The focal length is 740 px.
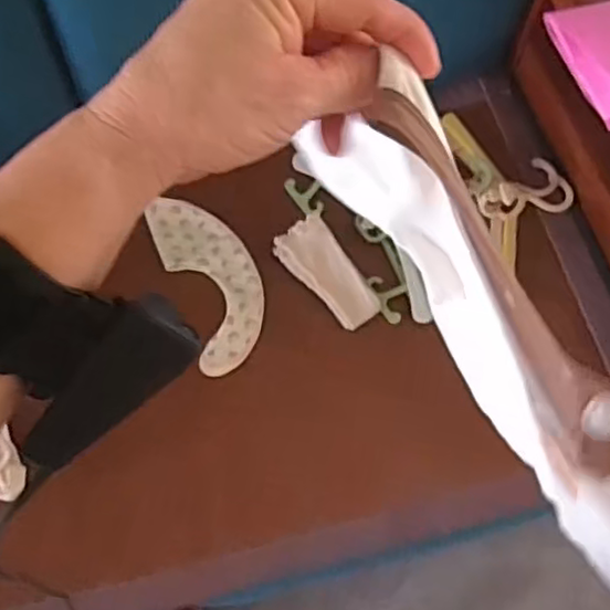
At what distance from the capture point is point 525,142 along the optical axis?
2.987ft

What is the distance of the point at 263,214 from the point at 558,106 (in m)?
0.38

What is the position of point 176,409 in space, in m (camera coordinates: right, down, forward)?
(-0.132, 0.106, 0.759)

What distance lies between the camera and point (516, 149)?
2.953 feet

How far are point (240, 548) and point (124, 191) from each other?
0.59m

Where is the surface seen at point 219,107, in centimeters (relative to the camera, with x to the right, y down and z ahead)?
(-2.8, -6.4, 23.4)

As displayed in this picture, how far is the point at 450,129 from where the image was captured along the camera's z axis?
0.88 meters

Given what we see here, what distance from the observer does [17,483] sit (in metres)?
0.71

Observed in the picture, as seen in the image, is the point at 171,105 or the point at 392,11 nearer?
the point at 171,105

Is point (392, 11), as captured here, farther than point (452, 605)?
No

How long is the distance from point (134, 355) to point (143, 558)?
52.3 cm

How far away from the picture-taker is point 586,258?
844mm

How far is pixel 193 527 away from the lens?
0.74 metres

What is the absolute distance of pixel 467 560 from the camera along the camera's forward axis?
1.07 m

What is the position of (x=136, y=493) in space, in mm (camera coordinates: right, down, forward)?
(-167, 186, 737)

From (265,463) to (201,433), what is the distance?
0.07 m

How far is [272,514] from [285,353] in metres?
0.17

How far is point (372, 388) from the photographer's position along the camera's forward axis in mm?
801

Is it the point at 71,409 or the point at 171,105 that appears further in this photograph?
the point at 71,409

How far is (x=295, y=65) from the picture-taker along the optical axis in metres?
0.24

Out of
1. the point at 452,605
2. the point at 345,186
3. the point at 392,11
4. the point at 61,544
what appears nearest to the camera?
the point at 392,11

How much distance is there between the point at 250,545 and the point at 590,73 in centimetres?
57.6

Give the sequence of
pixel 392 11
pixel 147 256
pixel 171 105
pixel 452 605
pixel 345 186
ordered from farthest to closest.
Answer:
pixel 452 605 > pixel 147 256 > pixel 345 186 > pixel 392 11 > pixel 171 105
